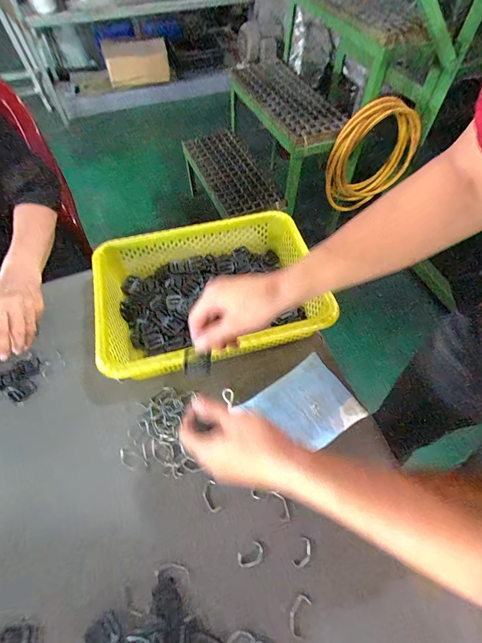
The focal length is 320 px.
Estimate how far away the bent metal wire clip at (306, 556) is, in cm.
38.1
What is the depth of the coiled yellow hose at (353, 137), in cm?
118.0
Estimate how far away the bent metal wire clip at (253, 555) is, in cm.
38.0
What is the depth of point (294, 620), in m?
0.348
